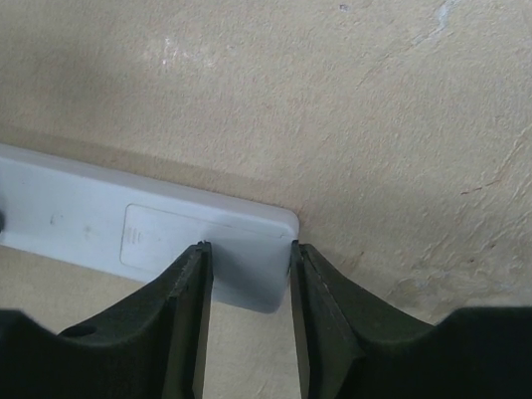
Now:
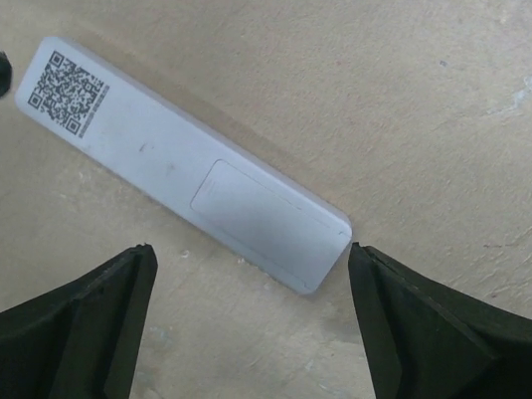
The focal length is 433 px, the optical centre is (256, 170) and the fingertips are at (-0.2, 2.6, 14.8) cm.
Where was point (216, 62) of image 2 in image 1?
[107, 92]
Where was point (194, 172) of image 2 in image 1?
[110, 226]
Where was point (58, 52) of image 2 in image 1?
out of view
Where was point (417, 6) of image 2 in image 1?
out of view
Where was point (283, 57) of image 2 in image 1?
[173, 62]
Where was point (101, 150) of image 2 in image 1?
[16, 236]
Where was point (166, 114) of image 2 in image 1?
[62, 177]
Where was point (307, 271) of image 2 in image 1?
[262, 286]
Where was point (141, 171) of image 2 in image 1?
[61, 244]
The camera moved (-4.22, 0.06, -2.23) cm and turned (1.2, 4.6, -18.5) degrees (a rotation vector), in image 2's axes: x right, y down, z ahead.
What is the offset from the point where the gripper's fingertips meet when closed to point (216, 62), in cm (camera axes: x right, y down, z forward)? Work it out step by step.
In image 1: (107, 92)
Lens distortion: small
Without the rotation = (107, 92) rotated by (-1.2, -4.6, 18.5) degrees = (101, 49)
Shift in x = 101 − 216 = -115 px
Pixels from centre = 101 − 256 = -155 px
Depth = (focal length × move right − pixels from centre × move ahead) / shift = (433 × (-4.22) − (-155) × (-2.23)) / (-115) = (-1827.26 − 345.65) / (-115) = -2172.91 / (-115) = 18.9 cm
Right of the camera = (x − centre x) × depth / focal length = (216 − 256) × 18.9 / 433 = -1.7 cm
Down from the camera = (y − centre y) × depth / focal length = (62 − 170) × 18.9 / 433 = -4.7 cm
From the fingertips = (right, down, depth) − fingertips = (-1.7, -4.7, 18.9) − (-0.2, 2.6, 14.8) = (-1.5, -7.3, 4.1) cm
Between the fingers? no
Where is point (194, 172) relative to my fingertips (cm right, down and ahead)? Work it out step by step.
In image 1: (110, 226)
Lens distortion: small
Without the rotation = (110, 226) rotated by (-1.2, -4.6, 18.5) degrees = (58, 180)
Shift in x = 58 − 194 = -136 px
Pixels from centre = 58 − 256 = -198 px
Depth = (focal length × move right − pixels from centre × move ahead) / shift = (433 × (-4.22) − (-198) × (-2.23)) / (-136) = (-1827.26 − 441.54) / (-136) = -2268.8 / (-136) = 16.7 cm
Right of the camera = (x − centre x) × depth / focal length = (194 − 256) × 16.7 / 433 = -2.4 cm
Down from the camera = (y − centre y) × depth / focal length = (172 − 170) × 16.7 / 433 = 0.1 cm
From the fingertips = (right, down, depth) − fingertips = (-2.4, 0.1, 16.7) − (-0.2, 2.6, 14.8) = (-2.2, -2.5, 1.9) cm
Between the fingers? no
